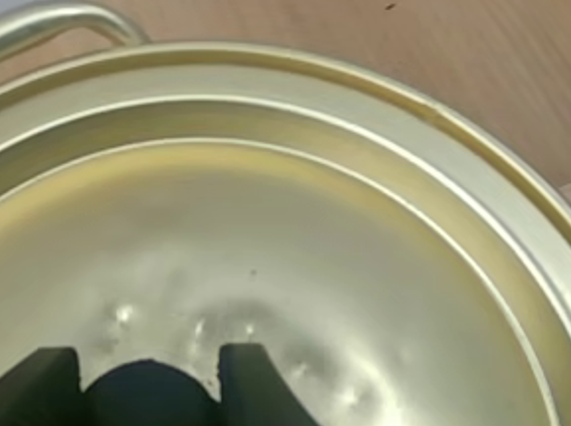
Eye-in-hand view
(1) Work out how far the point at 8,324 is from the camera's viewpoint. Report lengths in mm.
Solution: 146 millimetres, roughly.
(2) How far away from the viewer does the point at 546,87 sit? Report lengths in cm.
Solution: I'd say 25.6 centimetres.
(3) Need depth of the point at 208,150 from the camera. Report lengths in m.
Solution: 0.157 metres, roughly.
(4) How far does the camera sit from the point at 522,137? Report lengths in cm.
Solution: Its depth is about 24.7 centimetres.
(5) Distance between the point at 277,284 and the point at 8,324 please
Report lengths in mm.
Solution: About 53 millimetres, straight-line.
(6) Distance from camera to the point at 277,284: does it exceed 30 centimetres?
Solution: no
